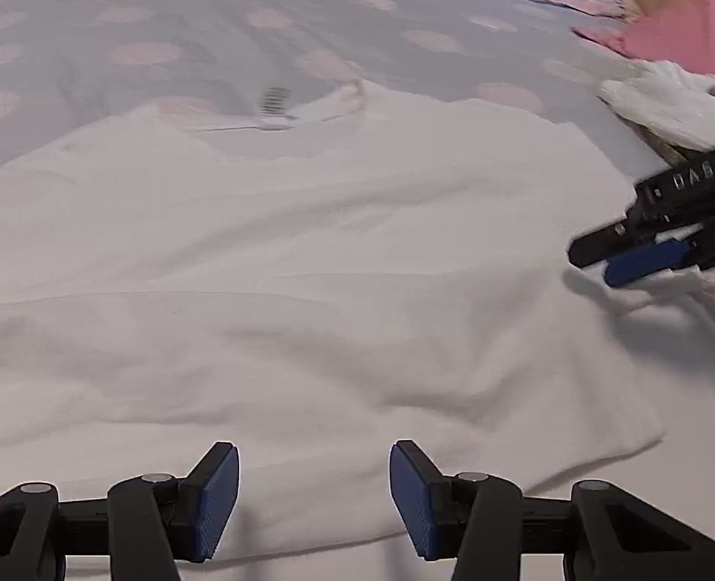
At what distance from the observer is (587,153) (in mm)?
422

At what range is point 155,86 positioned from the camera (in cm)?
43.3

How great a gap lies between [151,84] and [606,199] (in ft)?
1.252

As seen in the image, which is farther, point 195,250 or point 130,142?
point 130,142

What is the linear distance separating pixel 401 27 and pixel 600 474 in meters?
0.565

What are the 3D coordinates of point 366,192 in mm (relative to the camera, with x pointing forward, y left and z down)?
(332, -6, -59)

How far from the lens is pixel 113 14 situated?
22.19 inches

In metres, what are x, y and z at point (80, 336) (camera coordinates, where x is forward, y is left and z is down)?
(0.219, 0.120, 0.019)

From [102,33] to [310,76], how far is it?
25.3 centimetres

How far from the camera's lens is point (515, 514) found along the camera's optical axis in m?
0.087

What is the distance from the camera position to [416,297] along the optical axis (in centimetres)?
27.9

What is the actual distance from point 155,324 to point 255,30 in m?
0.437

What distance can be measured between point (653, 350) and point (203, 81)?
405 mm

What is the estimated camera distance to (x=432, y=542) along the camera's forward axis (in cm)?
9.9

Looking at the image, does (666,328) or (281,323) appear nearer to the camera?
(281,323)

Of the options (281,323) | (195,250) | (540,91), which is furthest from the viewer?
(540,91)

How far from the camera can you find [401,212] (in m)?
0.326

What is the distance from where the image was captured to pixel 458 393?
0.251m

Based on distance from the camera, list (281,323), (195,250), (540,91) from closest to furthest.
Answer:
(281,323) → (195,250) → (540,91)

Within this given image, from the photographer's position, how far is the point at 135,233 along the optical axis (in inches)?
11.24

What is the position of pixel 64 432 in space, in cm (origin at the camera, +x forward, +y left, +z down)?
(18.9, 11.4, 5.4)

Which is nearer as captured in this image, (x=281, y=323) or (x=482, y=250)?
(x=281, y=323)

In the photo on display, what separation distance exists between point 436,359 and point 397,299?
1.49 inches
